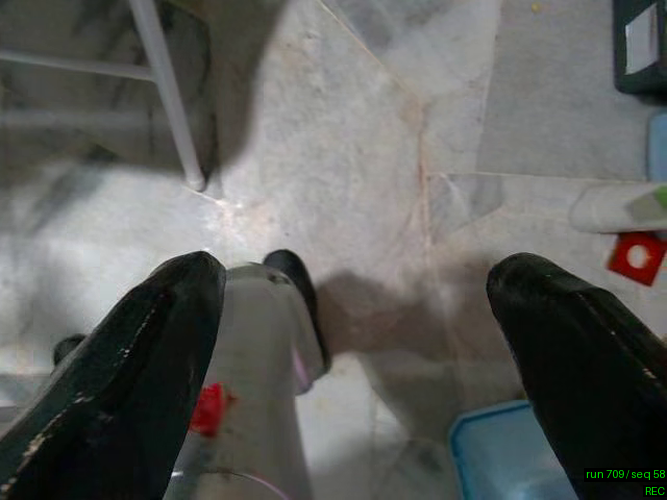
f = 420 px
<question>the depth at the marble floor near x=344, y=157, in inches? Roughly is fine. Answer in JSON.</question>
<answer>{"result_in": 24}</answer>
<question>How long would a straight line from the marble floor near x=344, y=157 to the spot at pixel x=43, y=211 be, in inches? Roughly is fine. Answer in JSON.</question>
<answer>{"result_in": 17}</answer>
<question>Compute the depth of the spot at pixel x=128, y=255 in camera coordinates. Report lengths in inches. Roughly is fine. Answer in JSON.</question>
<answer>{"result_in": 24}</answer>
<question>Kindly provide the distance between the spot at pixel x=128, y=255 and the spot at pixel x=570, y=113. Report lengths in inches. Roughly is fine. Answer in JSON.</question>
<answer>{"result_in": 27}</answer>
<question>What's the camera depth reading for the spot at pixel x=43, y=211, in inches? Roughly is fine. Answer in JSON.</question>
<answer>{"result_in": 23}</answer>
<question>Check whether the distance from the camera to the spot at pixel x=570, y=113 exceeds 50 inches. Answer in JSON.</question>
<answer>{"result": false}</answer>
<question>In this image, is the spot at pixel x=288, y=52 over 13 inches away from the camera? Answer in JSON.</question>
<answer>{"result": true}</answer>
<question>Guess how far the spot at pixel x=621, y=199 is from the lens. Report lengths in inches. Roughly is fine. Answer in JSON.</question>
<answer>{"result_in": 21}</answer>
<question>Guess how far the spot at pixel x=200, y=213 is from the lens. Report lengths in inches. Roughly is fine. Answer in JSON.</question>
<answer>{"result_in": 24}</answer>
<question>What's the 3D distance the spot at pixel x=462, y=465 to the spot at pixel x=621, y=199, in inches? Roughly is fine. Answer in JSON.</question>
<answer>{"result_in": 16}</answer>
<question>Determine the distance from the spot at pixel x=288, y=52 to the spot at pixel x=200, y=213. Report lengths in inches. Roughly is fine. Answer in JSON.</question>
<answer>{"result_in": 10}</answer>
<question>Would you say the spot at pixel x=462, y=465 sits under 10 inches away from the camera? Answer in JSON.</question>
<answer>{"result": false}</answer>
